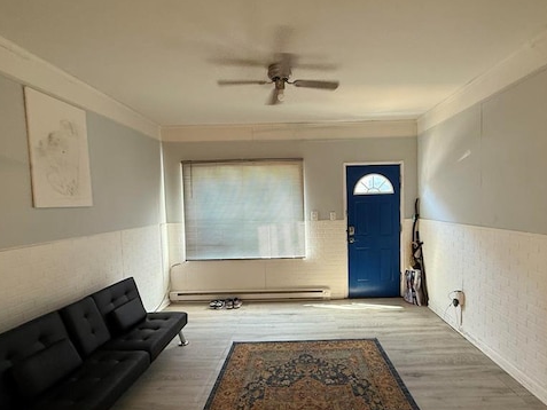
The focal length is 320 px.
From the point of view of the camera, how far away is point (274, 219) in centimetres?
495

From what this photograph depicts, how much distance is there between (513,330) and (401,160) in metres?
2.86

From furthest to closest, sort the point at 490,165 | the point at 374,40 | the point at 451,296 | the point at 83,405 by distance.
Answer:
the point at 451,296 → the point at 490,165 → the point at 374,40 → the point at 83,405

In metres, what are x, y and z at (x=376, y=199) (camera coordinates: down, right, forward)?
(-0.07, 1.61, 4.85)

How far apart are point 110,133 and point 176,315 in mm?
2111

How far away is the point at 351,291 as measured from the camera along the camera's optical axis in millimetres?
4891

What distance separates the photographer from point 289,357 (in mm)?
3057

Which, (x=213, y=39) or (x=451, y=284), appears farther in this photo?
(x=451, y=284)

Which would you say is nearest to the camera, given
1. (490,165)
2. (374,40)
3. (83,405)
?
(83,405)

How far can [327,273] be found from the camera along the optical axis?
193 inches

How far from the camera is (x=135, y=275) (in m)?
4.14

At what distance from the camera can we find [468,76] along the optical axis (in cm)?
303

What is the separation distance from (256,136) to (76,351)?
3.52 metres

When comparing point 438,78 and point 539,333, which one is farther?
point 438,78

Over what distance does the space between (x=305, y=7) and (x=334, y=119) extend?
283 cm

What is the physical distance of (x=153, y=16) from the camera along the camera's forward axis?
2133 millimetres

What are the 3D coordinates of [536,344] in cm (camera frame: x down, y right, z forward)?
(106, 201, 225)

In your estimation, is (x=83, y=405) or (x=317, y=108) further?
(x=317, y=108)

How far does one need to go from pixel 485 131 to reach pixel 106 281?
4.08m

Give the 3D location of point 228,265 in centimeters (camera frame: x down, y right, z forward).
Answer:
(95, -67, 502)

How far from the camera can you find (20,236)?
8.20 feet

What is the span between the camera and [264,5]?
200 cm

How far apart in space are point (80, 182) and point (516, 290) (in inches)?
156
